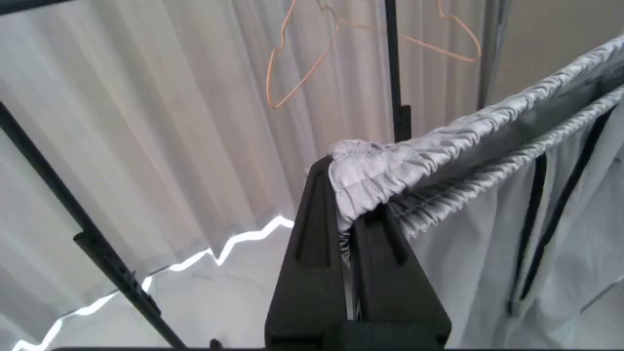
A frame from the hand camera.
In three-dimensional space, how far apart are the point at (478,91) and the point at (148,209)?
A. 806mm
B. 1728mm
B. 1728mm
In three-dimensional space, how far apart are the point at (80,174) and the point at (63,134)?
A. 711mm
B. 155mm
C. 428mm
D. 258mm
B. 155mm
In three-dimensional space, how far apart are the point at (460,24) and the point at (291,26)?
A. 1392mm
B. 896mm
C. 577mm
B. 896mm
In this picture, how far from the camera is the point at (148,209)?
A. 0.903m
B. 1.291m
B. 1.291m
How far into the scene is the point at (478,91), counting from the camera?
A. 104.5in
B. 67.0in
B. 67.0in
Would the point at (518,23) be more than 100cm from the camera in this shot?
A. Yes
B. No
A. Yes
